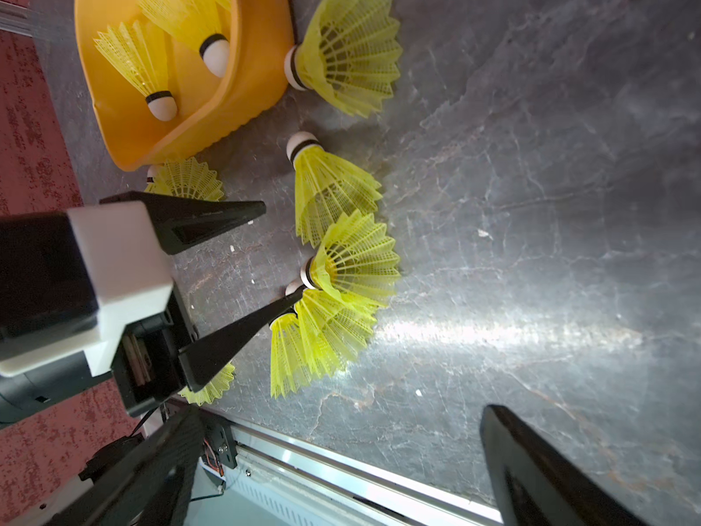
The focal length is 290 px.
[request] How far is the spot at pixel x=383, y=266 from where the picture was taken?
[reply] 223 mm
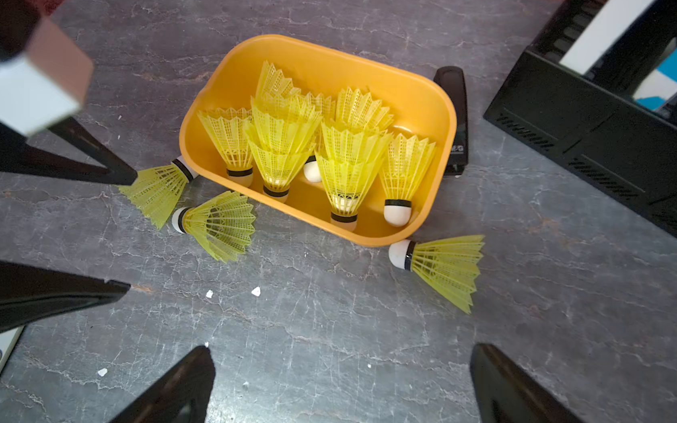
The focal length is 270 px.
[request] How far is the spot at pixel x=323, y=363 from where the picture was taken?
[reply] 250 mm
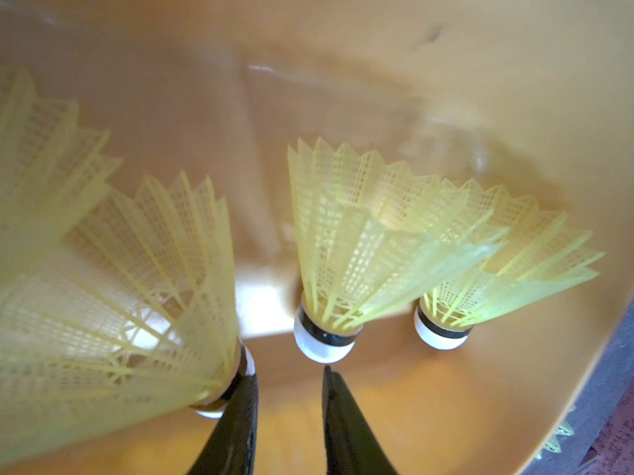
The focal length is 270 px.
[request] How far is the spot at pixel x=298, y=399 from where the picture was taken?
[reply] 133 mm
